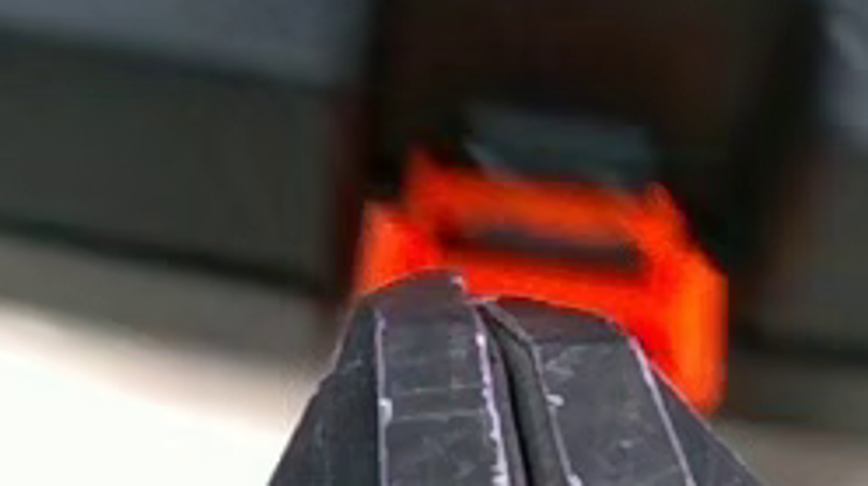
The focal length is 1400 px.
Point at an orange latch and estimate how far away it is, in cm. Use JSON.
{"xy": [537, 267], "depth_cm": 12.0}
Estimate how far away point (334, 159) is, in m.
0.12
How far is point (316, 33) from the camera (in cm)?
11.0
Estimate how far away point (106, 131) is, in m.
0.12
